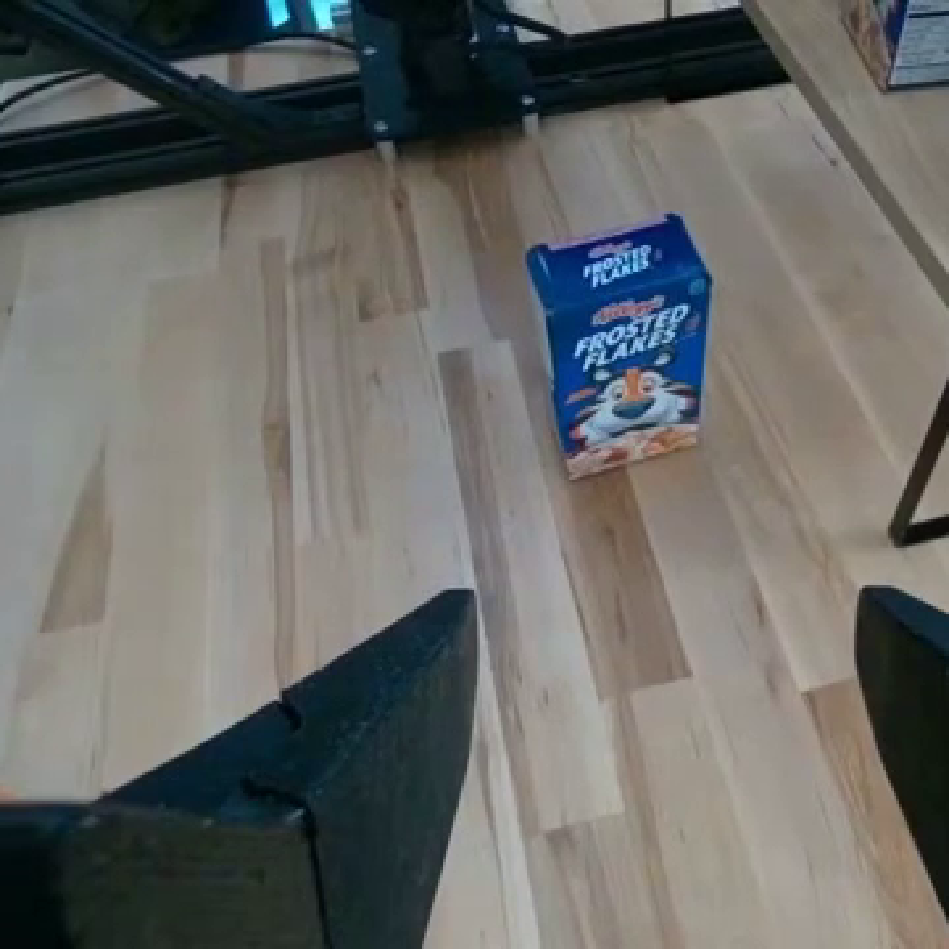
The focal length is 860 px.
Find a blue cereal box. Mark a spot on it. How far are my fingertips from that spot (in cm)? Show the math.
Where the fingertips would meet: at (679, 622), depth ~ 10.9 cm
Blue cereal box: at (623, 344), depth ~ 38.3 cm
Forward = object depth - fingertip depth = 38.3 - 10.9 = 27.4 cm
Right of the fingertips ~ 0.2 cm
Down from the fingertips ~ -7.8 cm
Total distance = sqrt(forward**2 + right**2 + down**2) = sqrt(27.4**2 + 0.2**2 + (-7.8)**2) = 28.5 cm
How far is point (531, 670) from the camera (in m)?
0.39
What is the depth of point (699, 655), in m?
0.39
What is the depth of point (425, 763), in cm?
8.3
